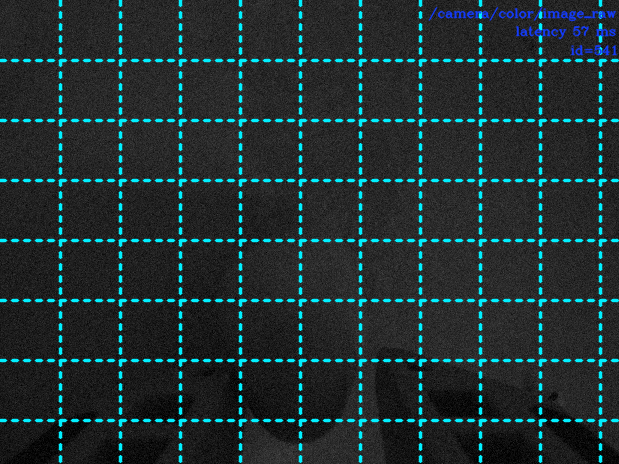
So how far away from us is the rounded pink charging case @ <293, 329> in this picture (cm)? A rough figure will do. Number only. 7
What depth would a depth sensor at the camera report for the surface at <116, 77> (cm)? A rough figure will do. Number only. 10
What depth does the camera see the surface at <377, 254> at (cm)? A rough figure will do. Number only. 15
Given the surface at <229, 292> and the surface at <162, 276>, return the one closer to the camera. surface at <229, 292>
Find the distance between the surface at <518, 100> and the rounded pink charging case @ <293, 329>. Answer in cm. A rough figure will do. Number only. 29
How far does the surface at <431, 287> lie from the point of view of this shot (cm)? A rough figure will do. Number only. 17
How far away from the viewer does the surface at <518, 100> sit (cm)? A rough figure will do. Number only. 28
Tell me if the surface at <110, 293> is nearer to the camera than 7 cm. no
